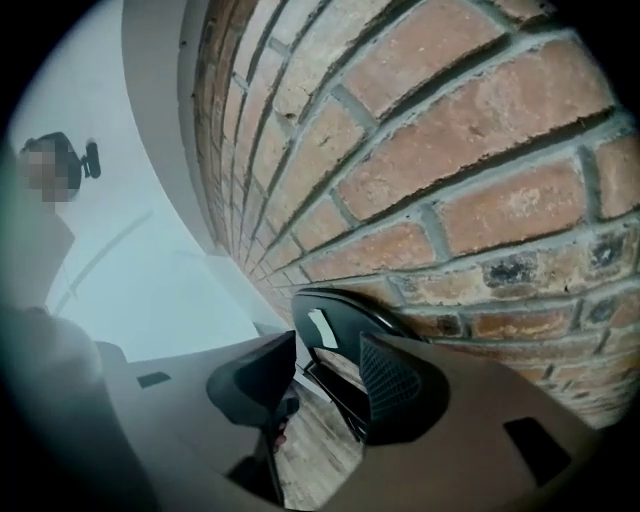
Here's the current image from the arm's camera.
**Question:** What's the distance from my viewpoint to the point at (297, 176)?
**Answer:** Estimated at 16 centimetres.

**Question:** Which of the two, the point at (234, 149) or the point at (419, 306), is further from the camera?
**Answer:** The point at (234, 149) is the farther one.

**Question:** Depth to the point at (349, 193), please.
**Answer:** It's roughly 13 centimetres from the lens.

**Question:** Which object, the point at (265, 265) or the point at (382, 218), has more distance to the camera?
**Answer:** The point at (265, 265), by depth.

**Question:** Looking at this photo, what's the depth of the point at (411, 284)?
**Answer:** About 14 centimetres.

